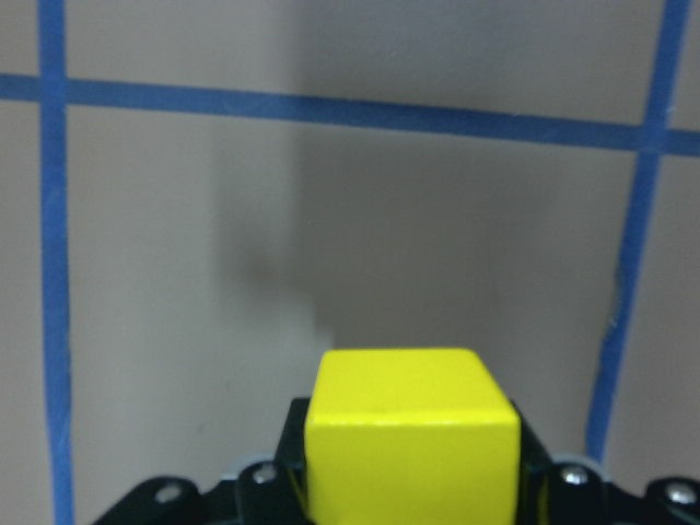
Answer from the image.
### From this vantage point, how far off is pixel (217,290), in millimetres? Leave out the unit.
212

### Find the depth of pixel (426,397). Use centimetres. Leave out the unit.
13

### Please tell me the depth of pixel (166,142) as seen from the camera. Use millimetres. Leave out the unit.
202

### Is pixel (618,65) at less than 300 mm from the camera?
yes

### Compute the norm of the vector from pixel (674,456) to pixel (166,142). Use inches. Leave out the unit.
10

